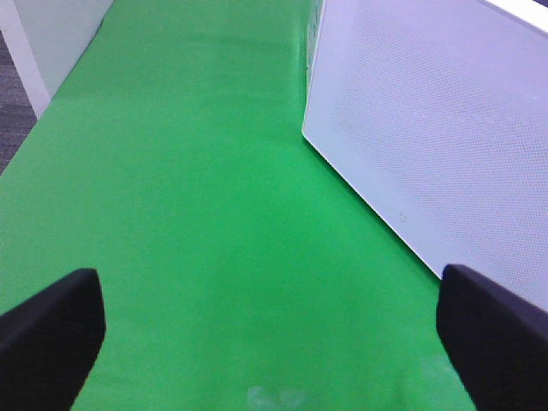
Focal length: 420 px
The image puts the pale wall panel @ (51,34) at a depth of 556 mm.
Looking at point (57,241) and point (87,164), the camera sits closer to point (57,241).
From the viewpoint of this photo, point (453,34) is 315 mm away.
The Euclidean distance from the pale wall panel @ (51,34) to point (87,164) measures 194 mm.
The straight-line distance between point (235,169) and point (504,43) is 311 mm.
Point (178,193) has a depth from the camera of 481 mm.
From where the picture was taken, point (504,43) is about 286 mm away.
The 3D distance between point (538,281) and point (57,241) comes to 434 mm.
